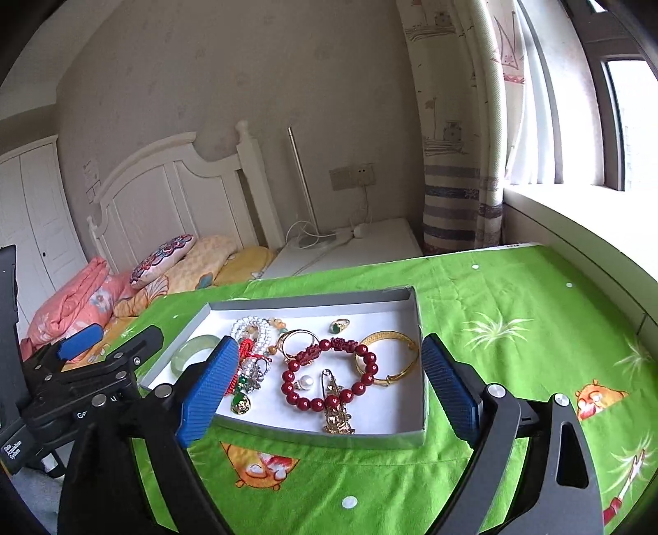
Could you work out the distance between point (343, 105) and point (191, 399) in centimeters?
approx 103.9cm

Which of point (343, 105) or point (232, 152) is the shorter distance from the camera?
It looks like point (343, 105) is nearer.

Give an estimate of the distance between point (188, 231) and point (528, 410). Give it in centimeters.
About 136.5cm, straight-line.

What's the camera's distance to point (191, 399) in centimeters?
6.5cm or so.

Depth reading at point (528, 410) in centimeters?
It's 5.7cm away.

From where this photo was taken, how far away is point (188, 231) in centimeters?
That's 113.6cm.

How far back from the lens is point (456, 237) in centimeters?
Roughly 66.4cm.

